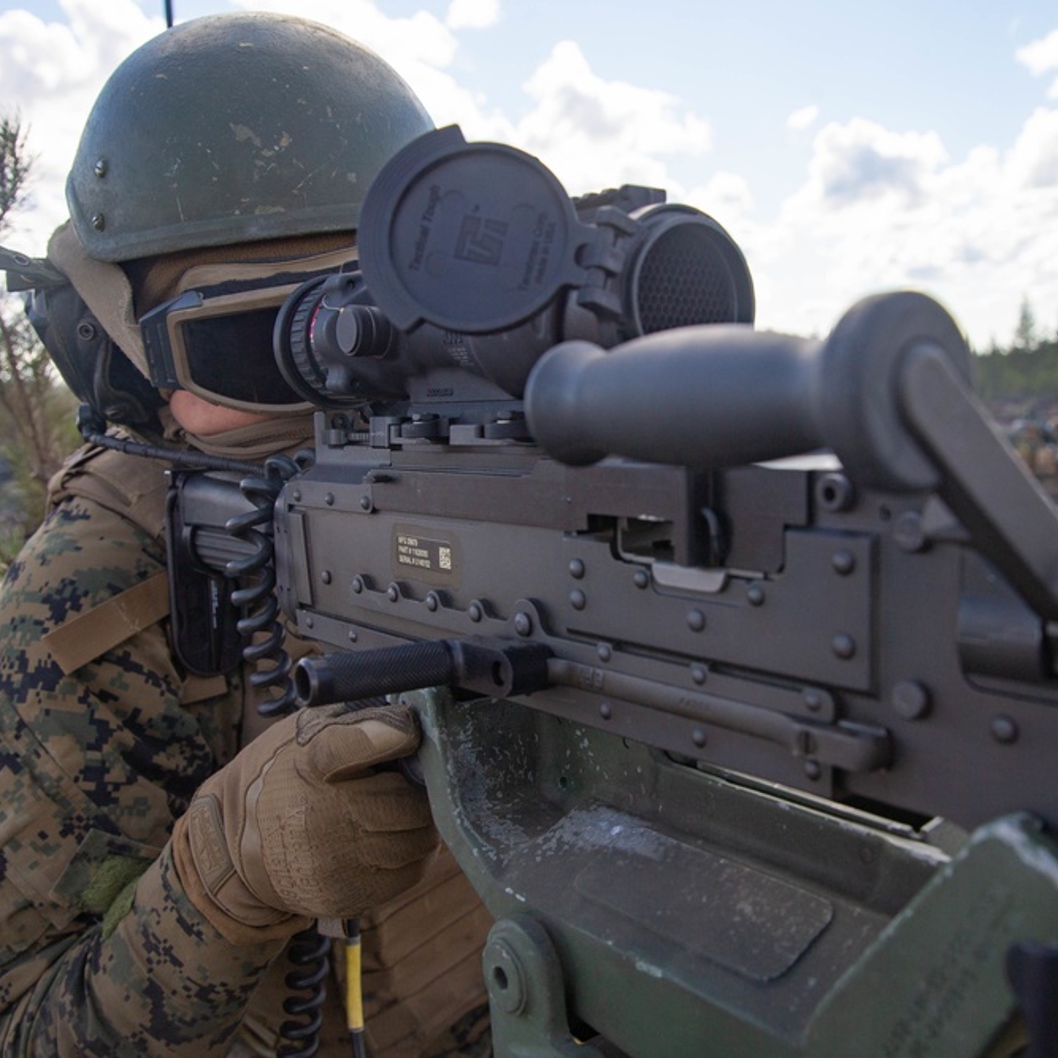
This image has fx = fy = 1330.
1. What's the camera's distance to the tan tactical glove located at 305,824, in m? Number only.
0.590
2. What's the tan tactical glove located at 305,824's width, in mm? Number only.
123
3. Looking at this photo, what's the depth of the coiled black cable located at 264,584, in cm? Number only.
70.9
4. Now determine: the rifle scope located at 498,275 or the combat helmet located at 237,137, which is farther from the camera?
combat helmet
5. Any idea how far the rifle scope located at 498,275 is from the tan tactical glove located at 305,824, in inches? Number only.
10.2
